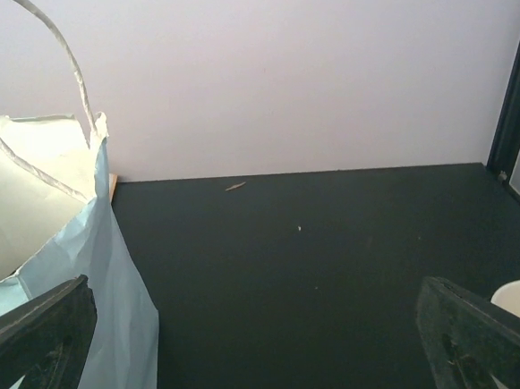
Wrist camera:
[request] Should the jaws be shifted right to match up with the white bag near (30, 222)?
A: Yes B: No
[reply] B: No
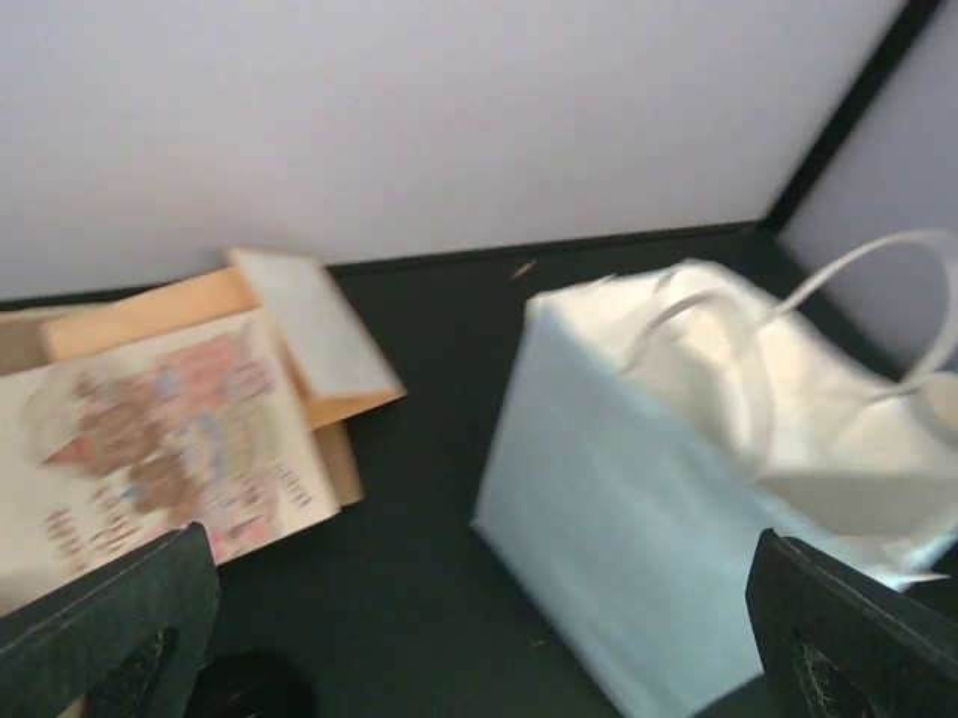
[request] Should the jaws be shifted right to match up with the bag near (830, 459)?
A: Yes B: No
[reply] A: Yes
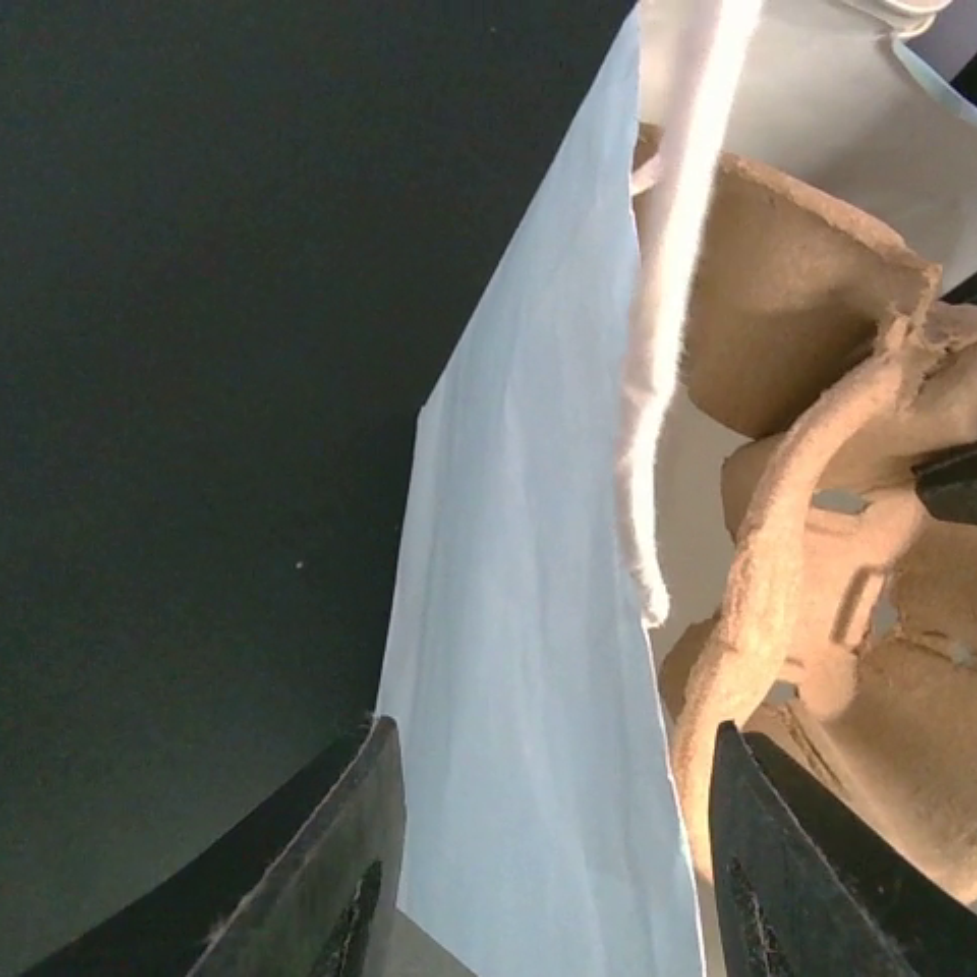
[request] Should the jaws be shifted right to match up with the brown pulp cup carrier near (951, 656)?
A: Yes B: No
[reply] A: Yes
